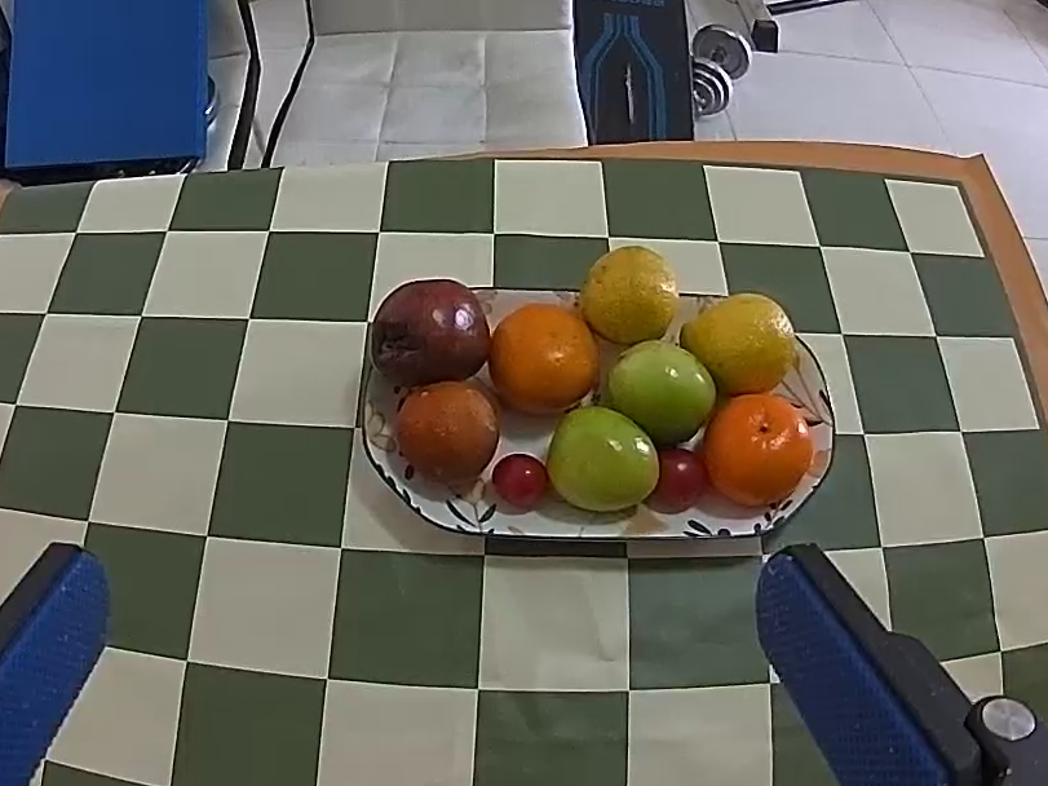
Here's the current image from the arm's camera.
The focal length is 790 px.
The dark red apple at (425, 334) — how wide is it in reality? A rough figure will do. Around 7 centimetres, I'd say.
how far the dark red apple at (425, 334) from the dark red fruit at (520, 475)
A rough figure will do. Approximately 9 centimetres.
